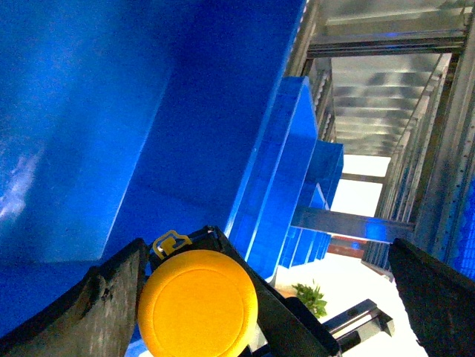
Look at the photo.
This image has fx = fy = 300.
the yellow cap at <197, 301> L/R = left
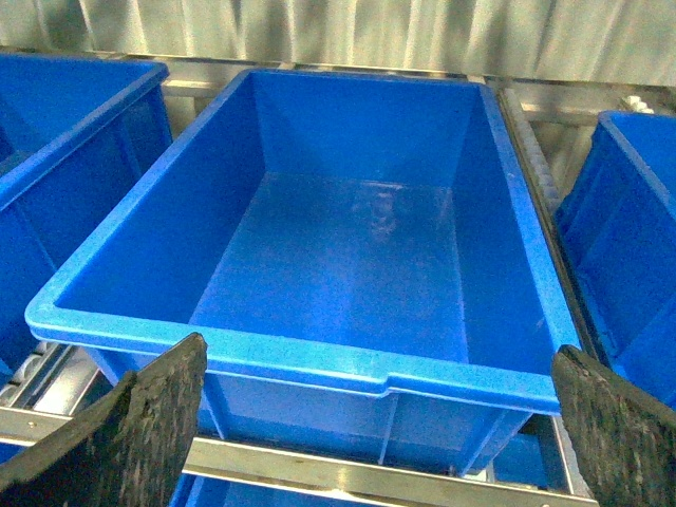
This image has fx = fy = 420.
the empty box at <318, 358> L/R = left
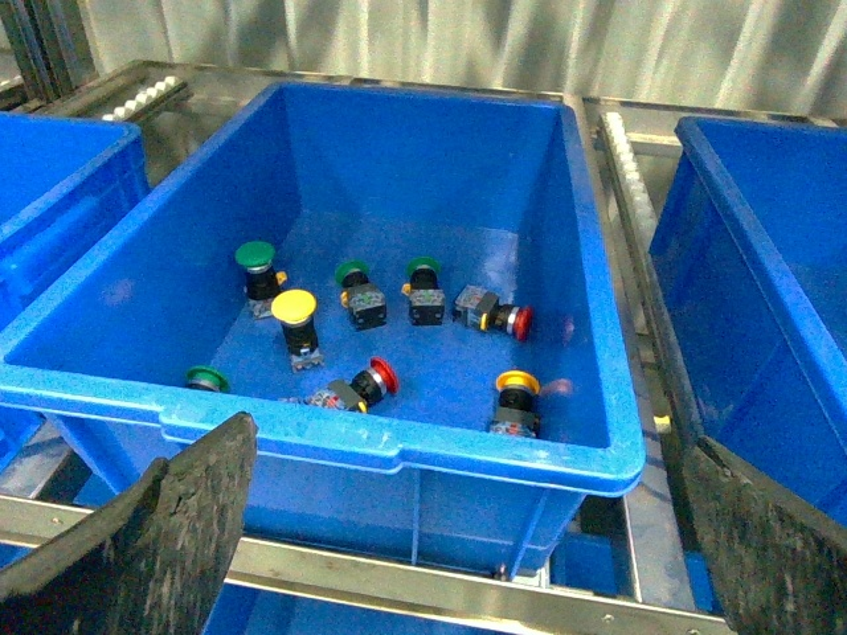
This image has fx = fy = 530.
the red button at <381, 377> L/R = left
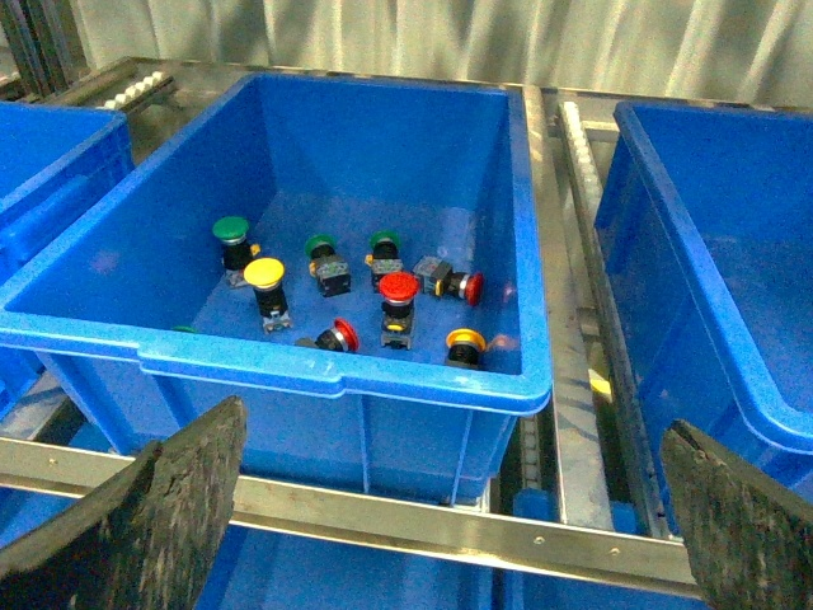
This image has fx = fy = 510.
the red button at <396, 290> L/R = left
